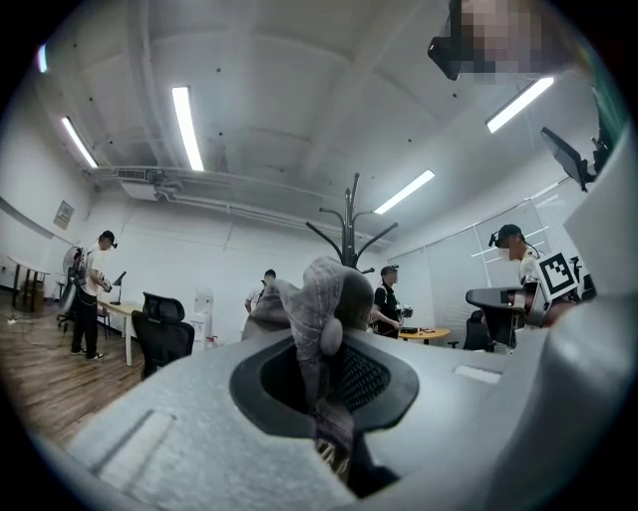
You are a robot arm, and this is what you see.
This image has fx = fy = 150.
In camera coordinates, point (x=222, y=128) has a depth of 1.86 m.
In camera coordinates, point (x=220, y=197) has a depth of 2.73 m.
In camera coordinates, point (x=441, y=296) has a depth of 2.33 m.
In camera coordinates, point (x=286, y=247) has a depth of 3.26 m.
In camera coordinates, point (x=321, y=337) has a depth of 0.08 m.
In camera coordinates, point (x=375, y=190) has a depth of 3.41 m.
